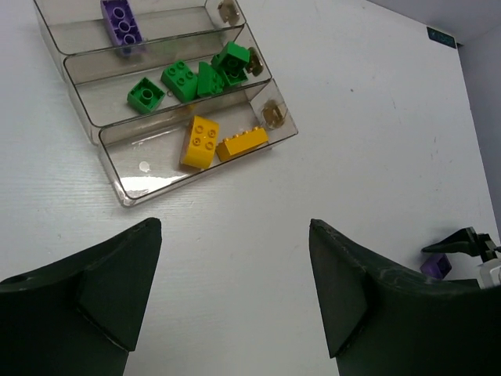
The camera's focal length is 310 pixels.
- In camera terms, the target is the green lego seen at x=145, y=97: what left/right, up/down and forward/back move should the yellow lego seen at x=200, y=139 make to get there?
a: left by 7.0 centimetres, then up by 5.3 centimetres, then forward by 1.2 centimetres
b: right by 7.0 centimetres, then up by 5.3 centimetres, then forward by 1.2 centimetres
c: left by 7.0 centimetres, then down by 5.3 centimetres, then forward by 1.2 centimetres
d: right by 7.0 centimetres, then down by 5.3 centimetres, then forward by 1.2 centimetres
- a
- With the yellow lego seen at x=200, y=139 as the fixed target, is the purple lego seen at x=437, y=266 moved down or up in the image?
a: down
b: up
- b
- Does the yellow lego seen at x=200, y=139 measure less than 2 centimetres in width?
a: No
b: Yes
- a
- How should the purple lego seen at x=437, y=266 be displaced, using the camera's left/right, up/down and forward/back directions, so that it sits where the green brick seen at x=211, y=85 is?
a: left by 38.0 centimetres, then down by 26.8 centimetres, then back by 13.9 centimetres
b: left by 38.0 centimetres, then up by 26.8 centimetres, then back by 13.9 centimetres
c: right by 38.0 centimetres, then up by 26.8 centimetres, then back by 13.9 centimetres
d: right by 38.0 centimetres, then down by 26.8 centimetres, then back by 13.9 centimetres
- b
